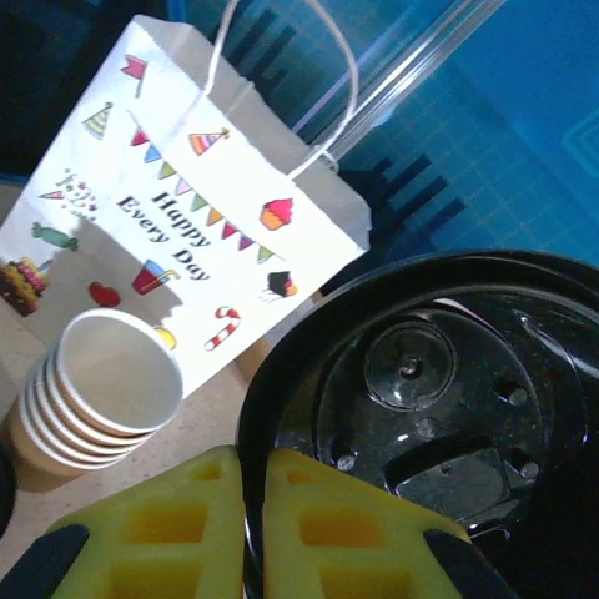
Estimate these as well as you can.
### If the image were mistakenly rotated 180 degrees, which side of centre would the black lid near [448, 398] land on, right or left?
Left

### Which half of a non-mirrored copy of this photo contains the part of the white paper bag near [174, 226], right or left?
Left

